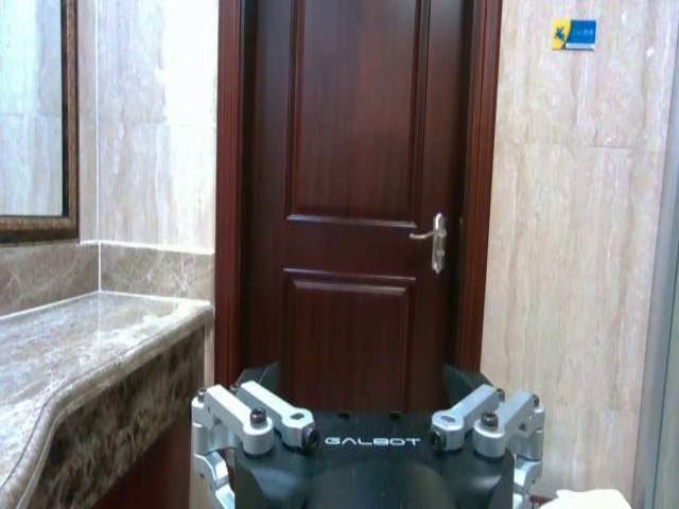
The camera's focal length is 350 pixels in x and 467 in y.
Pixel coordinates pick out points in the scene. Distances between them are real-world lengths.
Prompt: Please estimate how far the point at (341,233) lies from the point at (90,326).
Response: 0.67 metres

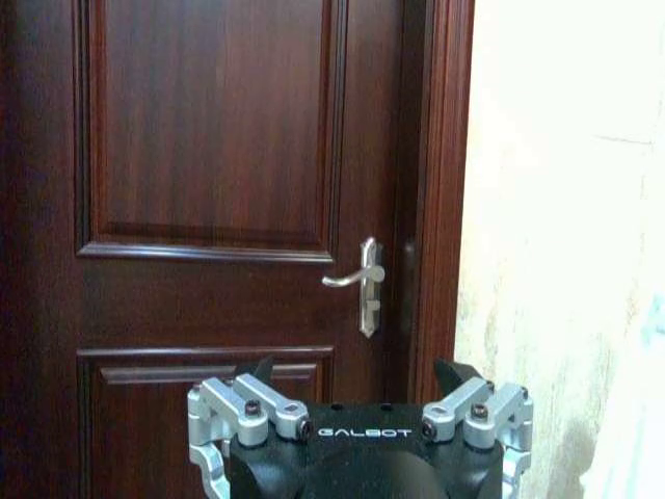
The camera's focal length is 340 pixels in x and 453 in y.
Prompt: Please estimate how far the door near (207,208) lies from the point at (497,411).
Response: 0.54 metres

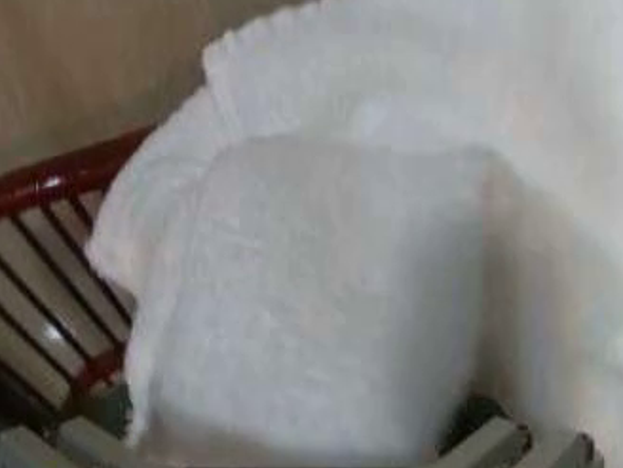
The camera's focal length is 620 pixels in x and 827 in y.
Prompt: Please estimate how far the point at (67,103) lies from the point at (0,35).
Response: 0.04 metres

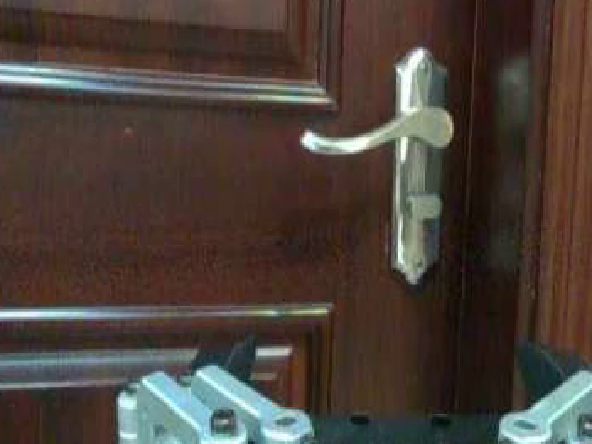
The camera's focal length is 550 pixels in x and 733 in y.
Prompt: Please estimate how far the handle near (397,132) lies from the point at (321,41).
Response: 0.09 metres

